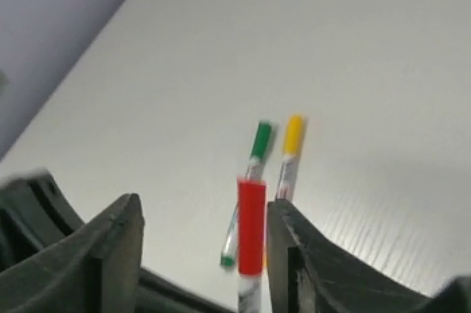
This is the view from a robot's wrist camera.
Prompt: Which direction and how far sideways to align the fingertips with the pen at [264, 128] in millimeters?
Response: right 37 millimeters

Prompt: How far past the fingertips, in the pointing direction, is the pen at [264, 128] in millimeters?
Response: 233 millimeters

